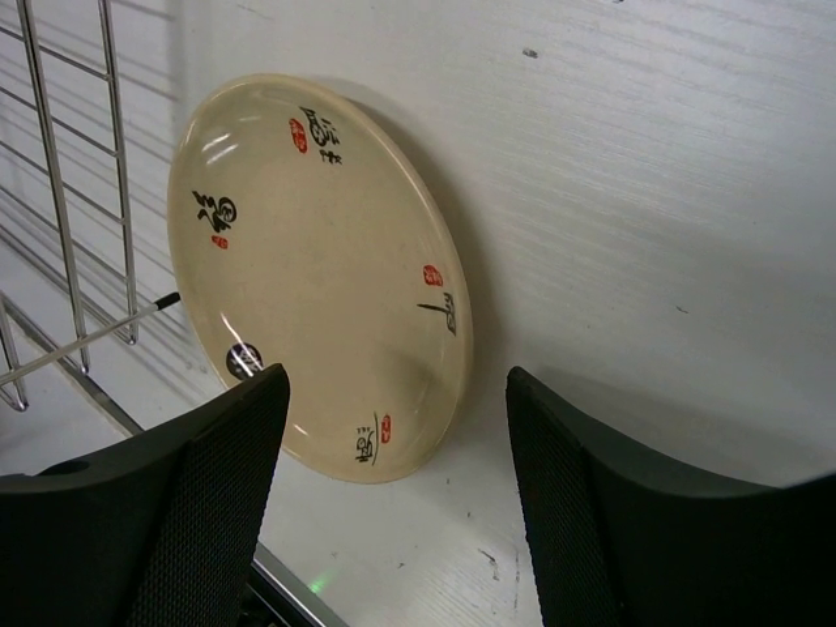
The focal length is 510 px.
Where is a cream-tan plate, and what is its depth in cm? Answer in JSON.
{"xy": [315, 257], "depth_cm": 19.4}
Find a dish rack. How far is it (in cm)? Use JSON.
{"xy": [59, 353], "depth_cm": 23.3}
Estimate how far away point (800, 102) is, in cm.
10.0
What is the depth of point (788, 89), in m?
0.101
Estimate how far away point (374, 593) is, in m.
0.263
